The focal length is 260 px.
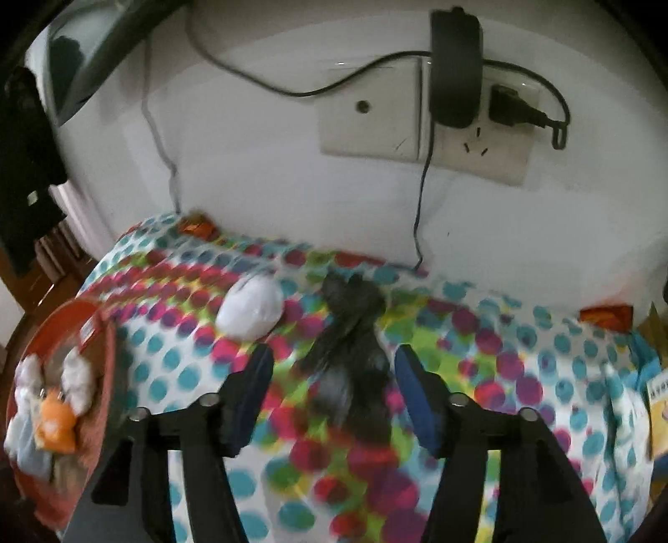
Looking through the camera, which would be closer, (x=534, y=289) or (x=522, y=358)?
(x=522, y=358)

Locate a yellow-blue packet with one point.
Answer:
(660, 401)

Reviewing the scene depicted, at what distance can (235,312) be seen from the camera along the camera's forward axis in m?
0.190

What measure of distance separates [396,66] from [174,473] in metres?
0.340

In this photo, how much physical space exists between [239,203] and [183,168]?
0.372 ft

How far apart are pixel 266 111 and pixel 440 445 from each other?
26.3cm

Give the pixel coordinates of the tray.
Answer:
(105,355)

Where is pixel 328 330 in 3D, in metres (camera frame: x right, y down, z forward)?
(-0.003, 0.031, 0.169)

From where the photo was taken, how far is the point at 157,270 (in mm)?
295

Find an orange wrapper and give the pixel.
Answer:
[606, 315]

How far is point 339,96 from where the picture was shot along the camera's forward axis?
15.8 centimetres

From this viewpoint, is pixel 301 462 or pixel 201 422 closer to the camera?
pixel 201 422

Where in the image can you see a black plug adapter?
[457,67]

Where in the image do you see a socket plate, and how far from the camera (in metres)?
(422, 121), 0.148 metres

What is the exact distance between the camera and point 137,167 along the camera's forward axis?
33.4 cm

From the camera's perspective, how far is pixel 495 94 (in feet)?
0.358

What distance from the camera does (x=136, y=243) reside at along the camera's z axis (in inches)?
12.54

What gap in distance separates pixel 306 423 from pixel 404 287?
150 mm

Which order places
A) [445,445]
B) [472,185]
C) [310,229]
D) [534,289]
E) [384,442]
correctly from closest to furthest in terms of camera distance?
[445,445]
[384,442]
[472,185]
[534,289]
[310,229]

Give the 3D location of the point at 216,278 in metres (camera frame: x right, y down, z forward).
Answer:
(-0.136, -0.006, 0.276)

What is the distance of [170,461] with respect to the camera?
5.33 inches

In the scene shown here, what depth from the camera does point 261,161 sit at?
0.239m
